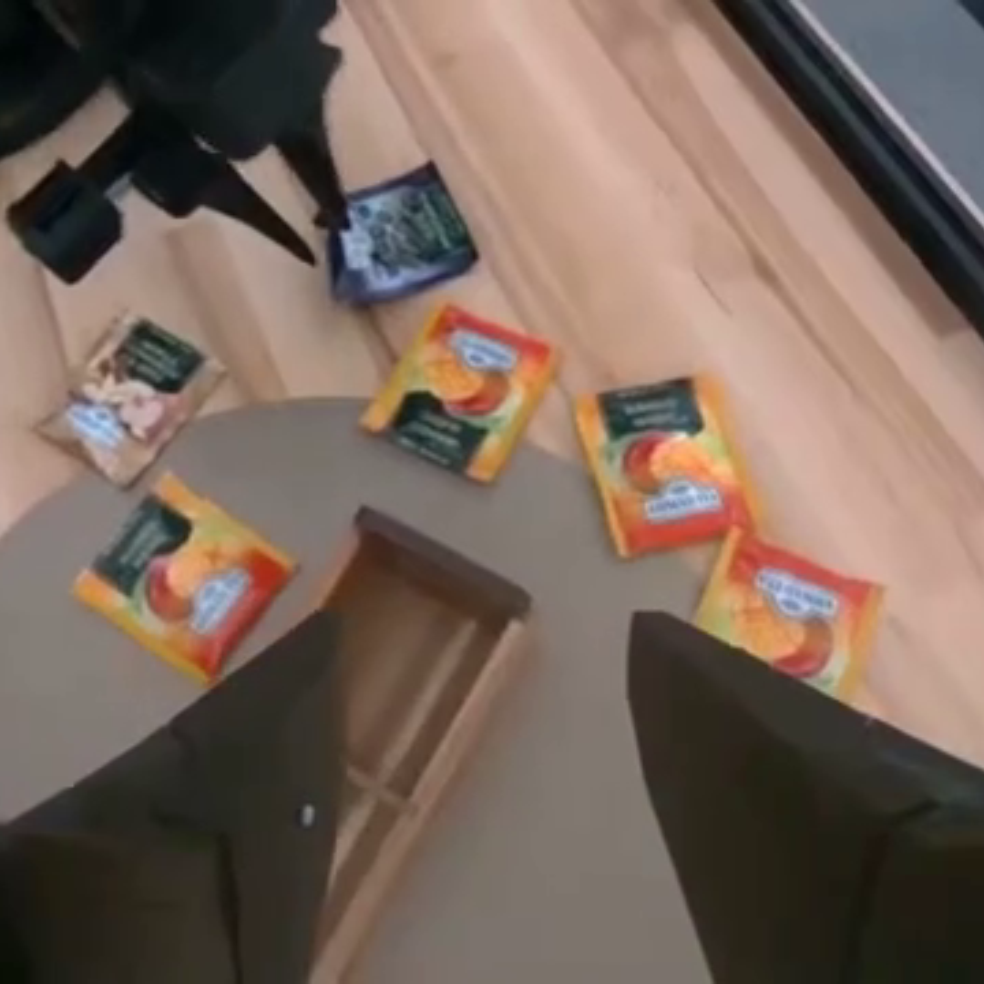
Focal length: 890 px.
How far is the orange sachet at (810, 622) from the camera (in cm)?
33.4
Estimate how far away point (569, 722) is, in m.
0.348
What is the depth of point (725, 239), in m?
0.423
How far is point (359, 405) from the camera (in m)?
0.409
